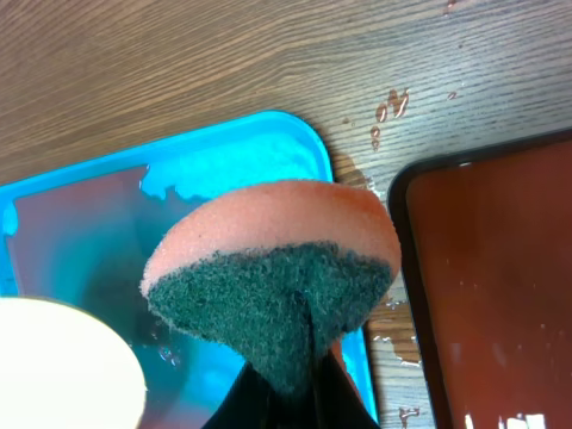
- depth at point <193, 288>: 7.2cm.
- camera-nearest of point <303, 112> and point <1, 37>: Point <303, 112>.
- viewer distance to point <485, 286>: 26.7cm.
